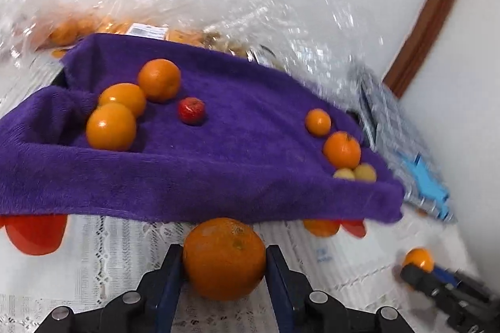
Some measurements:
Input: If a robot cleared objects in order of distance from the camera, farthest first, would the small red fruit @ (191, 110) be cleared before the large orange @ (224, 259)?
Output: yes
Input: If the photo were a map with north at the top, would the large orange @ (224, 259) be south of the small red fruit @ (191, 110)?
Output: yes
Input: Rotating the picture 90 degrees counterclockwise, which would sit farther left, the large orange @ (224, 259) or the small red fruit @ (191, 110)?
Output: the small red fruit
